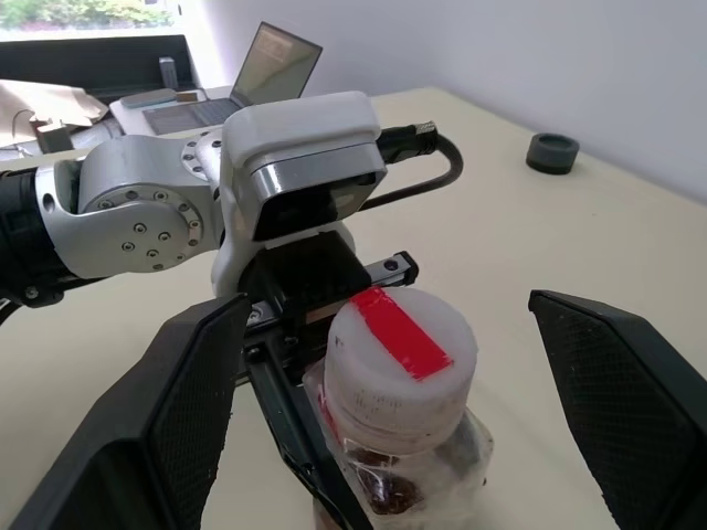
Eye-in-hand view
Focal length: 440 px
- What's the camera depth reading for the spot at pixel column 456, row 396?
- 112 mm
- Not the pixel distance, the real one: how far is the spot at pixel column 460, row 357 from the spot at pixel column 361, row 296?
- 35 mm
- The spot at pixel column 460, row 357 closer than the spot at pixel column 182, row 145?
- Yes
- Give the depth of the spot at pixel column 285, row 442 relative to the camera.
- 145 mm
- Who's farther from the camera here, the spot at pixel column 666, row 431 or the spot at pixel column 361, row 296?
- The spot at pixel column 361, row 296
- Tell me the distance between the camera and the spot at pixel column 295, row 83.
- 1011 mm
